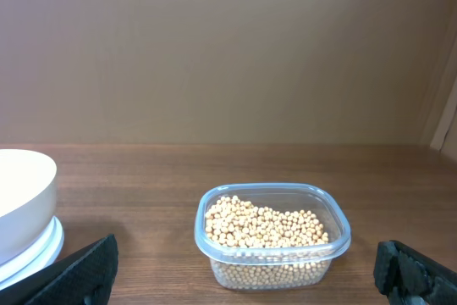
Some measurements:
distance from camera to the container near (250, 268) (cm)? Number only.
26.3
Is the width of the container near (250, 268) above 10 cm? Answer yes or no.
Yes
